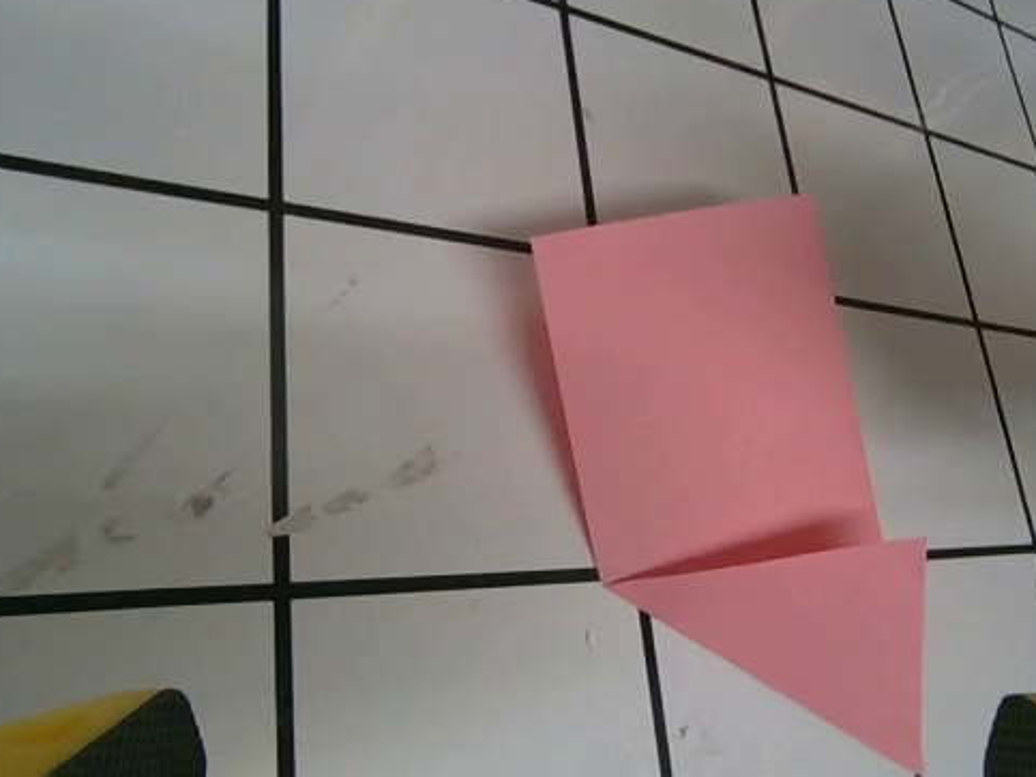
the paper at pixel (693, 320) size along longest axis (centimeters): 15
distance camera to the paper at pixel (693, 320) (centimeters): 25
